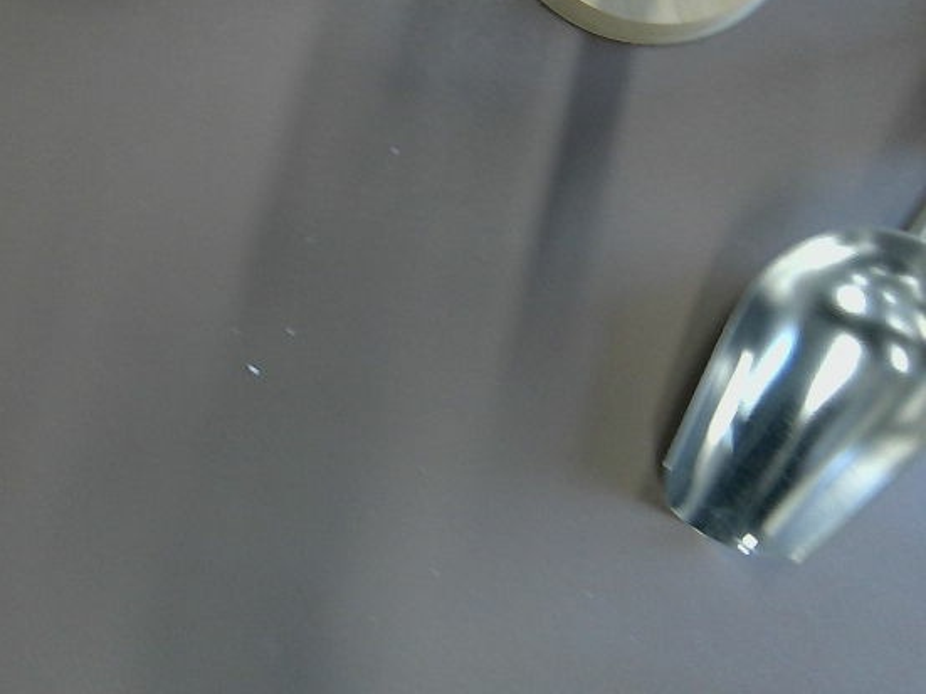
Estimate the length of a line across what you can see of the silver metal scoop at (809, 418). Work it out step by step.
Actual size ≈ 15.1 cm
Endpoints: (748, 554), (895, 231)
Size in the image = √((895 - 748)² + (554 - 231)²) = 355 px
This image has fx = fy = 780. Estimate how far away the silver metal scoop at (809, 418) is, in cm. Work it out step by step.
Depth = focal length × actual size / size in the image = 780 × 15.1 / 355 = 33.2 cm
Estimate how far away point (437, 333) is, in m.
0.350
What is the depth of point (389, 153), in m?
0.361
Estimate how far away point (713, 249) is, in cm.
35.9
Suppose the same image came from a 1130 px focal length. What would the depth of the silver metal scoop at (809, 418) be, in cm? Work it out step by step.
Depth = focal length × actual size / size in the image = 1130 × 15.1 / 355 = 48.1 cm
